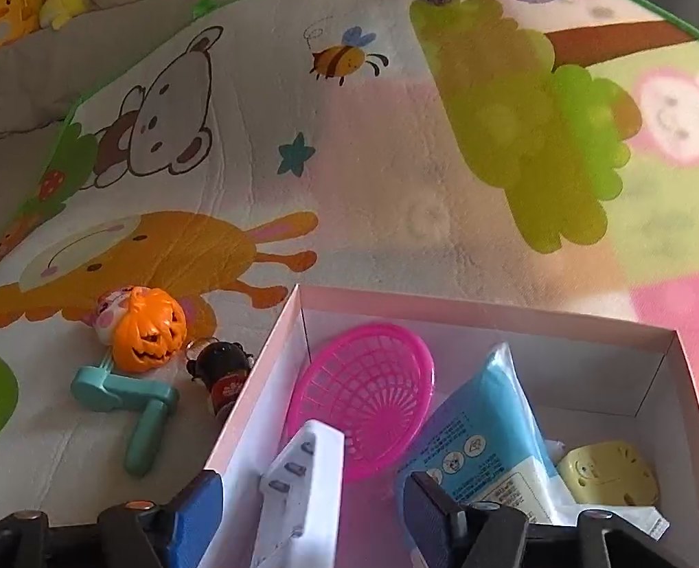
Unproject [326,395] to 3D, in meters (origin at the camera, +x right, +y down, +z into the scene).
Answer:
(-0.011, 0.053, 0.240)

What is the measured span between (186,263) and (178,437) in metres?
0.182

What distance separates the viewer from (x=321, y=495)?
0.125 metres

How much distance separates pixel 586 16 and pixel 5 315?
56.0 centimetres

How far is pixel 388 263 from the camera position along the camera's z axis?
0.382 metres

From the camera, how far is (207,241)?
443 mm

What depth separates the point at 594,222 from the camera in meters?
0.333

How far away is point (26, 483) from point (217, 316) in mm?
170

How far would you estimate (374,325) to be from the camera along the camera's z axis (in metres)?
0.245

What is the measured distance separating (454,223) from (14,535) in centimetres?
36.1

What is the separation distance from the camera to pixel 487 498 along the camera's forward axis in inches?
6.47

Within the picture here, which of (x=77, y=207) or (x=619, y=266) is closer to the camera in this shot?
(x=619, y=266)

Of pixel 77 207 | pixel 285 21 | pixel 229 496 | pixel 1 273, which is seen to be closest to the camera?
pixel 229 496

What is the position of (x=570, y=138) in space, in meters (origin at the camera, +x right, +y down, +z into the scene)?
(0.167, -0.114, 0.352)

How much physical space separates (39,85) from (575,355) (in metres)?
1.447

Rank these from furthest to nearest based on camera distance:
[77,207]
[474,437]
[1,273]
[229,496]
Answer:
[77,207]
[1,273]
[474,437]
[229,496]

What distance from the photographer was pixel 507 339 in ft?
0.785

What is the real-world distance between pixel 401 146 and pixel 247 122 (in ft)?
0.622

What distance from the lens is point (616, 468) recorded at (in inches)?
7.67

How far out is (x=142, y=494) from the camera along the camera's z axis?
0.770 feet

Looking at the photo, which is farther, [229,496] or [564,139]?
[564,139]

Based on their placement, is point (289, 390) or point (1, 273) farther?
point (1, 273)

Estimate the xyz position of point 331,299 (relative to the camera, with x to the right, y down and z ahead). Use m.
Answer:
(-0.009, 0.007, 0.254)
